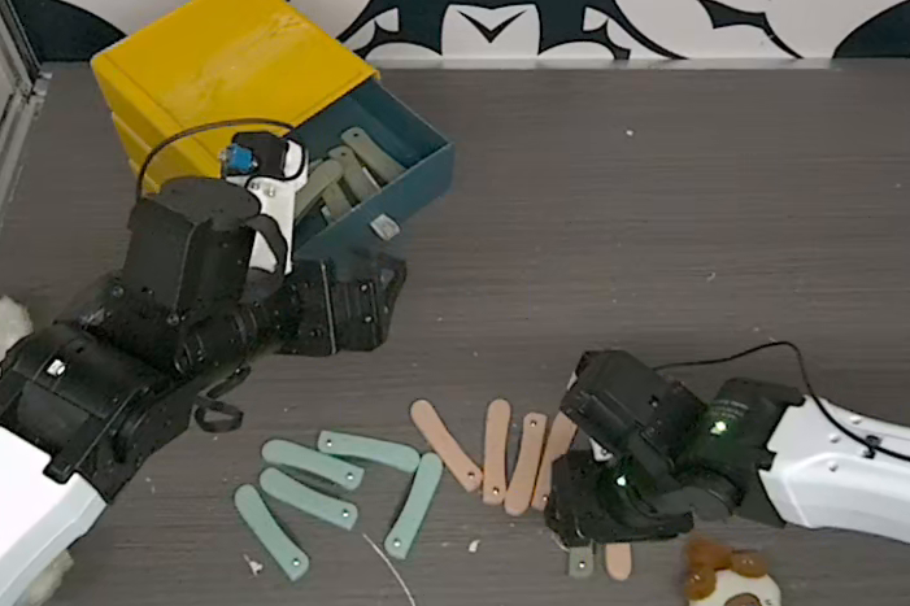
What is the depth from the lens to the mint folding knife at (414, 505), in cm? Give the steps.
Edges: (392, 557), (437, 453)
True size ≈ 9.7 cm
Apparent size = √((437 - 392)² + (557 - 453)²) = 113 px
Focal length ≈ 980 px
Distance = focal length × true size / apparent size = 980 × 9.7 / 113 = 84.1 cm
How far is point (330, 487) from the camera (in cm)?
89.2
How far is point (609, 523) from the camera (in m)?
0.74
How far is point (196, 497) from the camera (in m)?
0.89
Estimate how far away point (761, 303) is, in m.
1.03
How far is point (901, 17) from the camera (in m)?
1.21
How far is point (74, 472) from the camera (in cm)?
46.2
